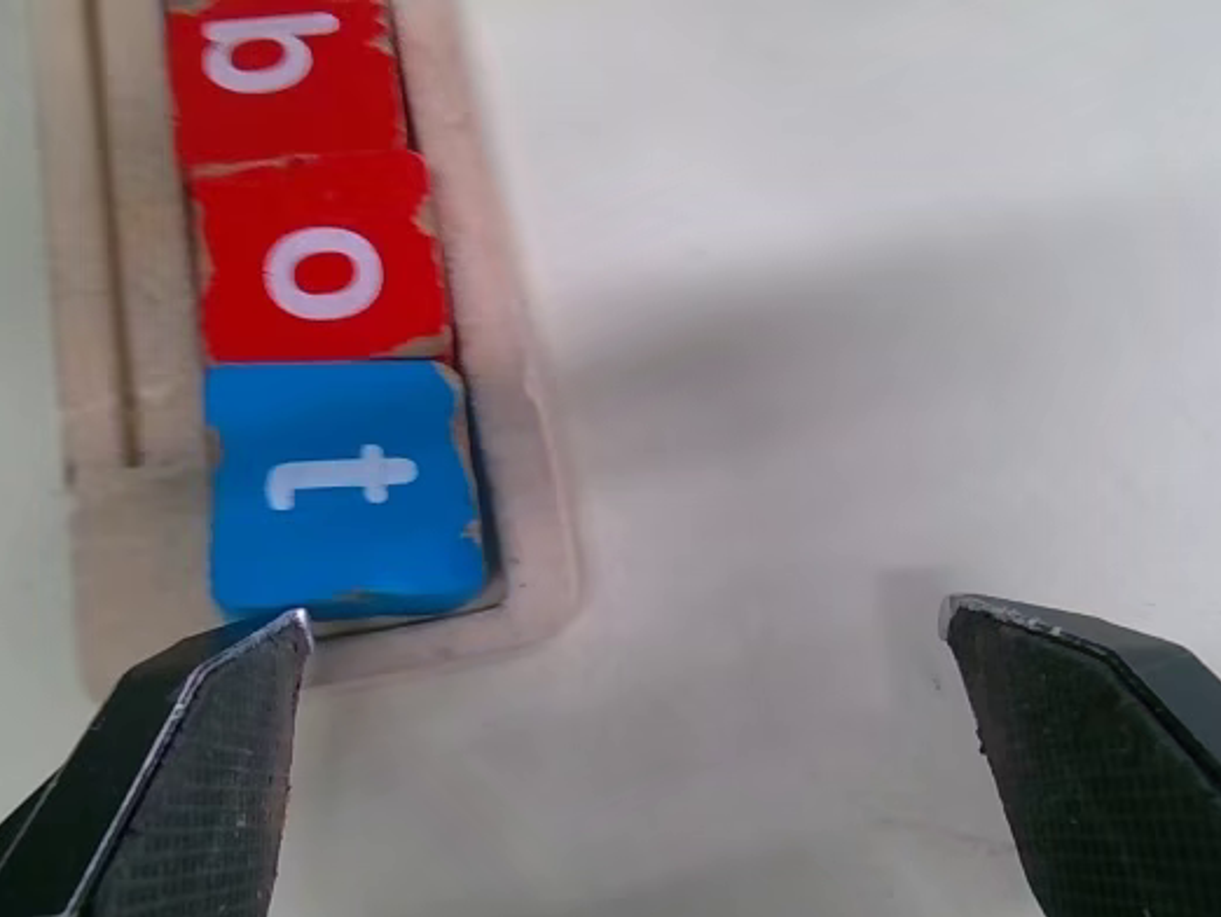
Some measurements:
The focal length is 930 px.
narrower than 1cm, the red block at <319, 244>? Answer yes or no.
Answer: No.
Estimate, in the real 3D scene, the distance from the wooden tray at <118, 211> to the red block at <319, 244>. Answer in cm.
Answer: 3cm.
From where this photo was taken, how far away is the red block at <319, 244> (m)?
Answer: 0.12m.
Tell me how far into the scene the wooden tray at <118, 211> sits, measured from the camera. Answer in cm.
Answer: 13cm.
